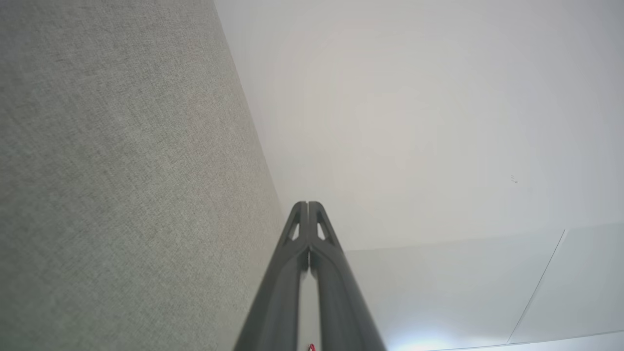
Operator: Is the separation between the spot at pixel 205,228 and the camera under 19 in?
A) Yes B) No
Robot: A)
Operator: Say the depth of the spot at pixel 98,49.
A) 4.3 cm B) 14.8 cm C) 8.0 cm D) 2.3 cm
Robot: B)
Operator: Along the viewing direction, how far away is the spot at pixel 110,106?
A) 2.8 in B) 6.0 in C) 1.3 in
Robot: B)
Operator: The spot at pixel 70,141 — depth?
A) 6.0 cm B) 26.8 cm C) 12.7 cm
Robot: C)
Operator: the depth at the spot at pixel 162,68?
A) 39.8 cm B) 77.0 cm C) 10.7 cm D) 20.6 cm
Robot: D)
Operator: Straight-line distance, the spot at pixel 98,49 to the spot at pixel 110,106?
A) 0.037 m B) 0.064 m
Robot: A)
